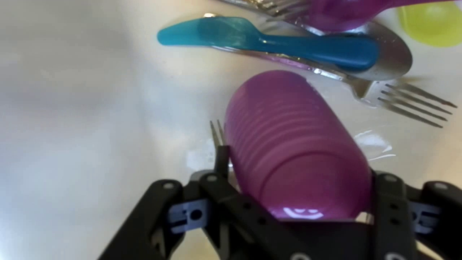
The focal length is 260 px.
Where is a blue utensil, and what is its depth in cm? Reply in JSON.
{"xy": [222, 31], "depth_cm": 19.8}
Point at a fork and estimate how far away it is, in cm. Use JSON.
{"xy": [393, 95], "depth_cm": 22.5}
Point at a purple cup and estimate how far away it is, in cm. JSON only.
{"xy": [300, 165], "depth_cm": 11.6}
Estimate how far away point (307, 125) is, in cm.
12.8
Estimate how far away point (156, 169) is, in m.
0.252
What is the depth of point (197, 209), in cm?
11.6
